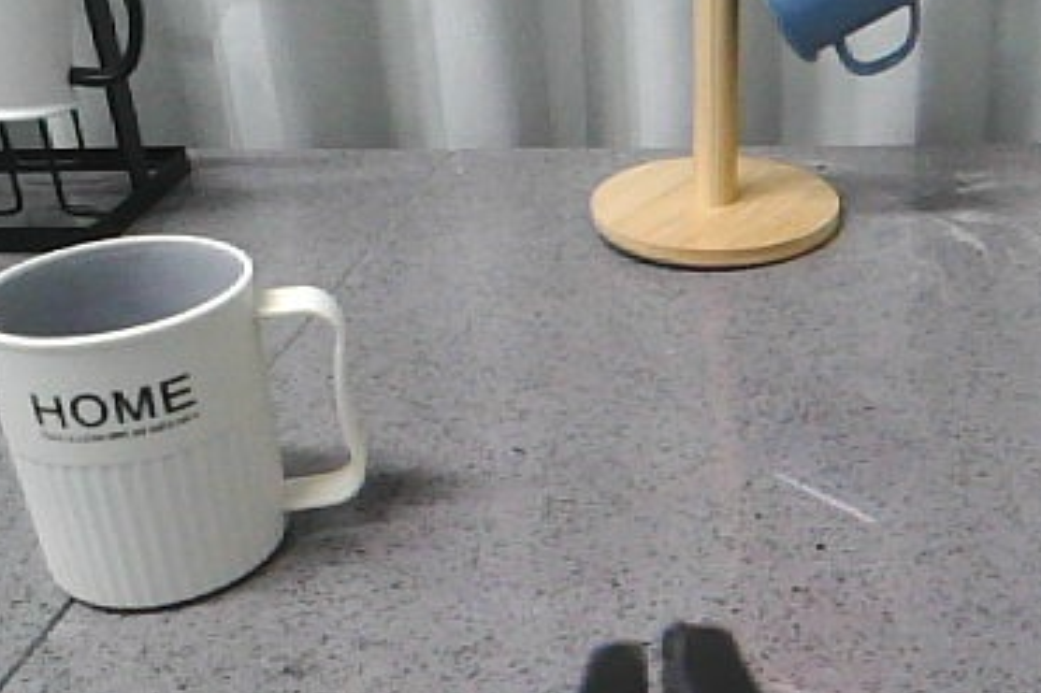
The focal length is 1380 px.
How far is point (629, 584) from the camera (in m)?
0.432
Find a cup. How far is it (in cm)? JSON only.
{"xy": [116, 343], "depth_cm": 38.8}
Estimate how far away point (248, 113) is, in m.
0.854
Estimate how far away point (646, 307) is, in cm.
61.9
